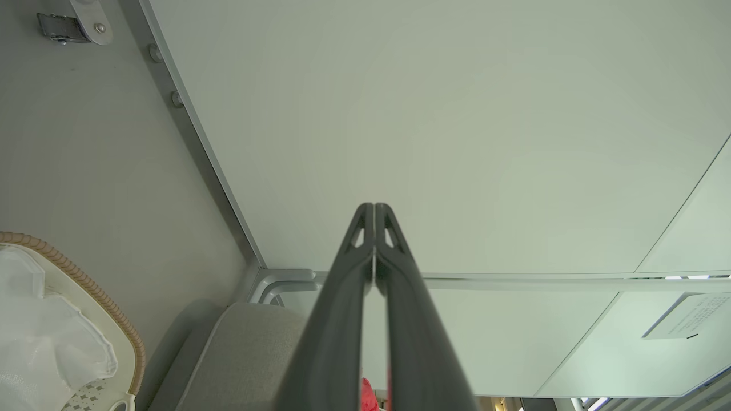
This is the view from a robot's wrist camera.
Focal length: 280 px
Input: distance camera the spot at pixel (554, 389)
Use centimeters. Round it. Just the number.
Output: 120
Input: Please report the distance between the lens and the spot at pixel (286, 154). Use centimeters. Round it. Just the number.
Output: 64
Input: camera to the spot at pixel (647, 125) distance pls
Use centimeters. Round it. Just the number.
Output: 52
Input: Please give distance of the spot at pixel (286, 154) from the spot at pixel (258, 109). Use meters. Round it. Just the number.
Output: 0.11
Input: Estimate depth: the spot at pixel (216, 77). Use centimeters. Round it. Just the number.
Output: 55
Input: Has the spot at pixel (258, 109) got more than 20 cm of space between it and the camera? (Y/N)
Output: Y
